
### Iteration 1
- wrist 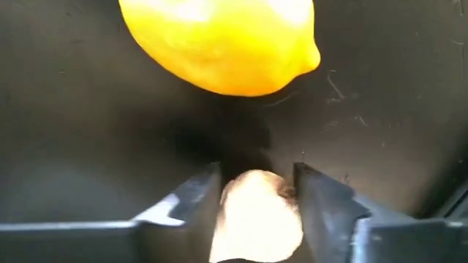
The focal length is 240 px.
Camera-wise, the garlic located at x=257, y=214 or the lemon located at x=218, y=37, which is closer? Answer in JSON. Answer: {"answer": "lemon"}

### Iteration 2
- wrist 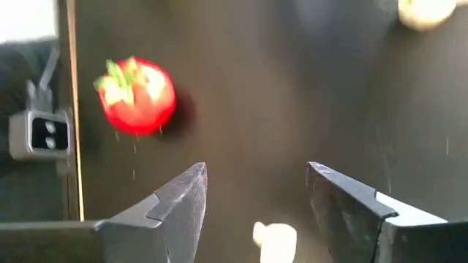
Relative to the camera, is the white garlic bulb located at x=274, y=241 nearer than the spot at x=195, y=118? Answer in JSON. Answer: {"answer": true}
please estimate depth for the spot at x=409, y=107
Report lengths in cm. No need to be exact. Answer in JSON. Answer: {"answer_cm": 22}
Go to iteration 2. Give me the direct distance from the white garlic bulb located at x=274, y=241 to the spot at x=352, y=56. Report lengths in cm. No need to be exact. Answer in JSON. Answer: {"answer_cm": 20}
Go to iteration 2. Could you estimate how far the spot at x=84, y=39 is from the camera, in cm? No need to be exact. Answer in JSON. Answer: {"answer_cm": 31}

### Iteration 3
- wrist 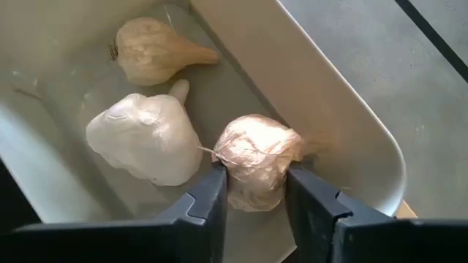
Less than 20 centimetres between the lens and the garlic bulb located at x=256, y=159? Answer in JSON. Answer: {"answer": true}

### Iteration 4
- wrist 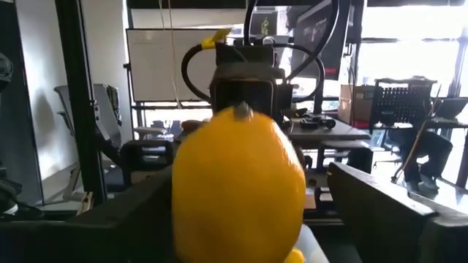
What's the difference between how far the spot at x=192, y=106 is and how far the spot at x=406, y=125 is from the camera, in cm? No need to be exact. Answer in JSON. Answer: {"answer_cm": 79}
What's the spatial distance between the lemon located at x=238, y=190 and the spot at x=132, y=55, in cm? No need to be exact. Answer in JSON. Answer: {"answer_cm": 298}
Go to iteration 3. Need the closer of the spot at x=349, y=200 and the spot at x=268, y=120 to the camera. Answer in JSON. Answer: {"answer": "spot at x=349, y=200"}
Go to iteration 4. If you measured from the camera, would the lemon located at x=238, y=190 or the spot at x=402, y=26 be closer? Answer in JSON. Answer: {"answer": "lemon located at x=238, y=190"}
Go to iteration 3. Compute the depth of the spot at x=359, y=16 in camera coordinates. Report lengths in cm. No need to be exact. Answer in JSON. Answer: {"answer_cm": 115}
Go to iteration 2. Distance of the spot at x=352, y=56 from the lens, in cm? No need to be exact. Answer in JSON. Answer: {"answer_cm": 24}
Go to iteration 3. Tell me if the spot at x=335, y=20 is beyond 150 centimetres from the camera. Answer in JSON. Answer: {"answer": false}
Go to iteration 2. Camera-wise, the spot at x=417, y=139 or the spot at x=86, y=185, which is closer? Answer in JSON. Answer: {"answer": "spot at x=417, y=139"}
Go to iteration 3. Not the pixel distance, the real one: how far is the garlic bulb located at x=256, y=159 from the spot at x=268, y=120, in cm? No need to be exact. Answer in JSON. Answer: {"answer_cm": 3}
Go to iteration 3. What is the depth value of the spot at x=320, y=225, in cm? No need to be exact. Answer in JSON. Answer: {"answer_cm": 7}
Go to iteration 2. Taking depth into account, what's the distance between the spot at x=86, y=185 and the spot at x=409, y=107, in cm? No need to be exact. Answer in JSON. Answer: {"answer_cm": 35}
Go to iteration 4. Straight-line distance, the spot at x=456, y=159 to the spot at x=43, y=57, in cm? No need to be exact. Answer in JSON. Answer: {"answer_cm": 433}
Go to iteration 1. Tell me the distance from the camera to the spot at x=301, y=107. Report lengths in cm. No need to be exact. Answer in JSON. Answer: {"answer_cm": 12}
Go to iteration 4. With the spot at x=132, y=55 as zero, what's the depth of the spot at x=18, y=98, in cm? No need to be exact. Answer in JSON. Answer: {"answer_cm": -77}
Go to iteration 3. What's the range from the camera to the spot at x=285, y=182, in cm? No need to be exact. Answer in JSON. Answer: {"answer_cm": 10}
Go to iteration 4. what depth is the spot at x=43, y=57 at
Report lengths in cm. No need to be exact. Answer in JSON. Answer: {"answer_cm": 209}
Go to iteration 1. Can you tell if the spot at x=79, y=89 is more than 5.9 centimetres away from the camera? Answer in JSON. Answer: {"answer": true}
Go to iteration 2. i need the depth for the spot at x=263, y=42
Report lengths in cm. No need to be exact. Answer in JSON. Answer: {"answer_cm": 26}
